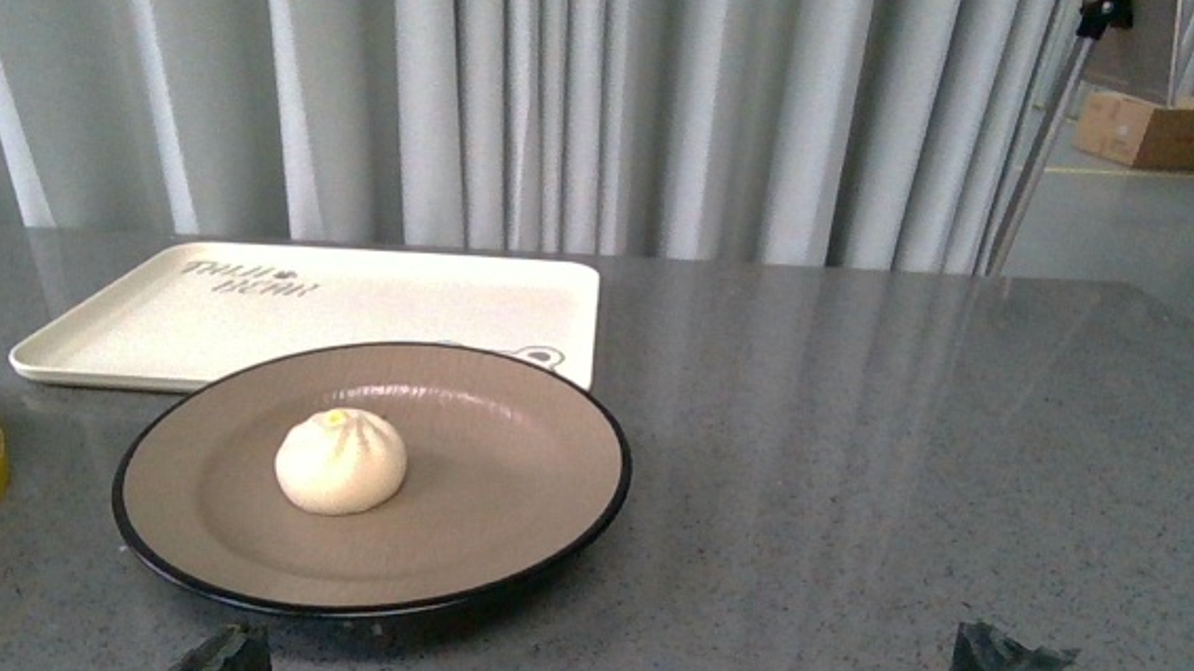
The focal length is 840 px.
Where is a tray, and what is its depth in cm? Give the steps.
Position in the image: (203, 311)
Endpoints: (60, 317), (595, 317)
Apparent size = 595 - 60 = 535 px
Physical size ≈ 38.8 cm
Depth = focal length * physical size / apparent size = 840 * 38.8 / 535 = 60.9 cm
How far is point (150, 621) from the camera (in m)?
0.349
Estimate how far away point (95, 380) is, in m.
0.528
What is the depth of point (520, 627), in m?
0.349
